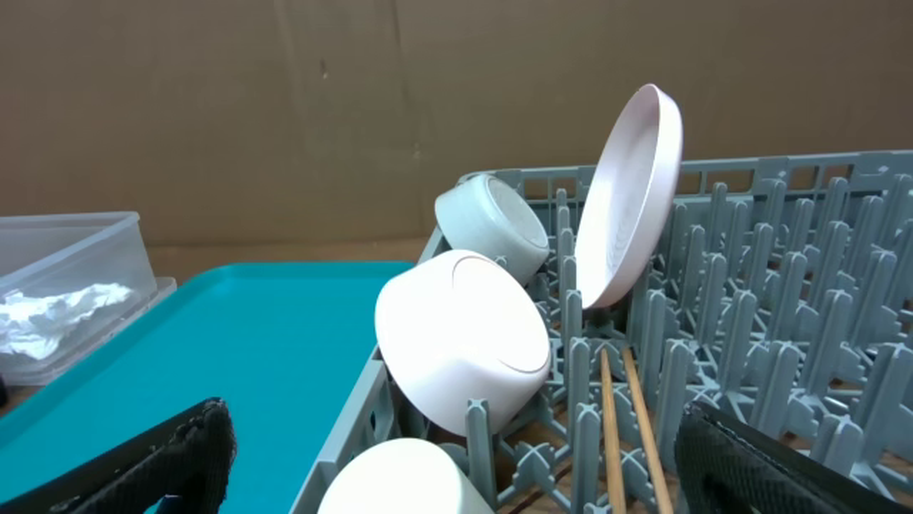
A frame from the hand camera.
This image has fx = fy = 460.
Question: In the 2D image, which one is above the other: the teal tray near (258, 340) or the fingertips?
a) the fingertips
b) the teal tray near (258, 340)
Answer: b

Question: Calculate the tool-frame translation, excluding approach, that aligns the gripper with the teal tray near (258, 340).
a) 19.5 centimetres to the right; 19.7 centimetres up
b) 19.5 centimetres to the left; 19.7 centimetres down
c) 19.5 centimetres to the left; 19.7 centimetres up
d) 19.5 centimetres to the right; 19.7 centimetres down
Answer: b

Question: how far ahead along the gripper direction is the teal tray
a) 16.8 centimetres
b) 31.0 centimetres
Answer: b

